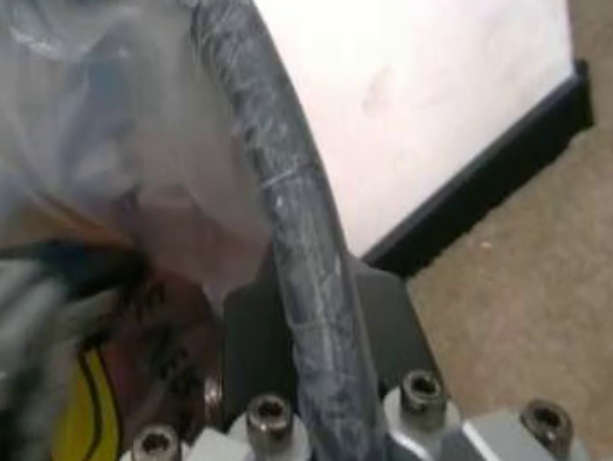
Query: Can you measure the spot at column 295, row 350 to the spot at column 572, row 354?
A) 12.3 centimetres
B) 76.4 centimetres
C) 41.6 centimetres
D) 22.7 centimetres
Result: C) 41.6 centimetres
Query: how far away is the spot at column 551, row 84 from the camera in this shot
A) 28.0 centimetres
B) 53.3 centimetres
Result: B) 53.3 centimetres
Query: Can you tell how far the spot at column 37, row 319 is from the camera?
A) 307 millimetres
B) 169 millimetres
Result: B) 169 millimetres
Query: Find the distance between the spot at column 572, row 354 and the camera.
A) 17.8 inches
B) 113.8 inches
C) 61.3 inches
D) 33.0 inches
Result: A) 17.8 inches
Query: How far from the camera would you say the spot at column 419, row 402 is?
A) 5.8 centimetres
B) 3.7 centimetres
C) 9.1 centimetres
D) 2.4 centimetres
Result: C) 9.1 centimetres
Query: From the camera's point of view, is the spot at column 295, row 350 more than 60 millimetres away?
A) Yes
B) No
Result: A) Yes
